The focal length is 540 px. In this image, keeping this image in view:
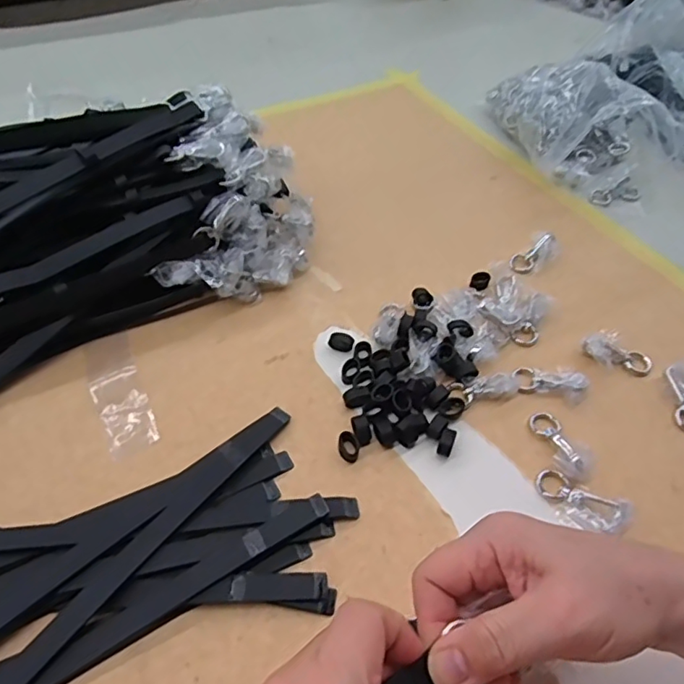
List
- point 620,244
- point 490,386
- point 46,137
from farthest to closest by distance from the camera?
1. point 620,244
2. point 46,137
3. point 490,386

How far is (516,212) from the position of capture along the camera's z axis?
595 millimetres

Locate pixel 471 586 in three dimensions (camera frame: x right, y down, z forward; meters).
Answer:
(0.062, 0.117, 0.261)

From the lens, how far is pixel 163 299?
475mm

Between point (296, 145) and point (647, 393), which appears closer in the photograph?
point (647, 393)

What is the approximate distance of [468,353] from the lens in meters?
0.450

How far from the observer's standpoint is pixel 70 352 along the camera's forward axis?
1.464 ft

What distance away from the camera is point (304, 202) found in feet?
1.836

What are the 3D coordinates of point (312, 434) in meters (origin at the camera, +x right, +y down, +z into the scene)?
(-0.022, 0.069, 0.405)

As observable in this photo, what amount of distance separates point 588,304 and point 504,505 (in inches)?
9.11

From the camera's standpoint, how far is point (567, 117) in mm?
616

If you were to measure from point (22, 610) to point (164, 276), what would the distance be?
0.256m

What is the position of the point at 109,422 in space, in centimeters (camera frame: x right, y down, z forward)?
(-17.3, 6.0, 40.5)

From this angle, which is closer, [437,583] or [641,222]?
[437,583]

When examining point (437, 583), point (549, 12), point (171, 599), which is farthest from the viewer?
point (549, 12)

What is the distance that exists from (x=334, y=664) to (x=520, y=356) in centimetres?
32.7

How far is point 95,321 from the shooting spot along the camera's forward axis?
0.447m

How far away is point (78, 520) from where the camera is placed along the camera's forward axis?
0.350 metres

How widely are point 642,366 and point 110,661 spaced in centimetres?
44.2

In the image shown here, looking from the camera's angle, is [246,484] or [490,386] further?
[490,386]

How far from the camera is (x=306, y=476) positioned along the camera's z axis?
0.382m

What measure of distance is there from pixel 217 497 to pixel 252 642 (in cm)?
9.1

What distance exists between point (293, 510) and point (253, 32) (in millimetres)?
804
